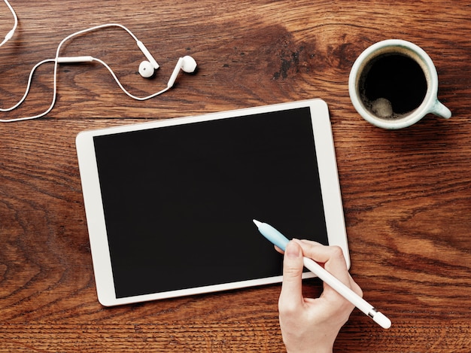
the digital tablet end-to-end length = 10.2 in
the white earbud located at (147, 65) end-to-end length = 1.5 in
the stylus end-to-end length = 6.4 in
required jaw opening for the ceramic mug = 3.3 in
